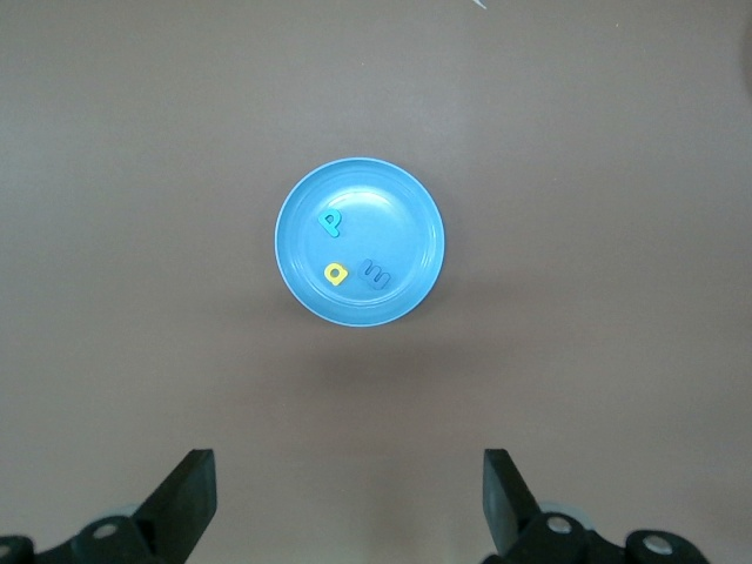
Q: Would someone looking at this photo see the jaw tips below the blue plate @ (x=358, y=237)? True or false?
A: True
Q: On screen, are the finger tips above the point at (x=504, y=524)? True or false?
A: True
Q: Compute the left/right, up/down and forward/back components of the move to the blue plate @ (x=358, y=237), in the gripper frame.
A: 1.5 cm to the left, 8.7 cm up, 39.2 cm forward
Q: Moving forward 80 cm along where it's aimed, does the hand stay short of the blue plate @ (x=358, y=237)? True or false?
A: False
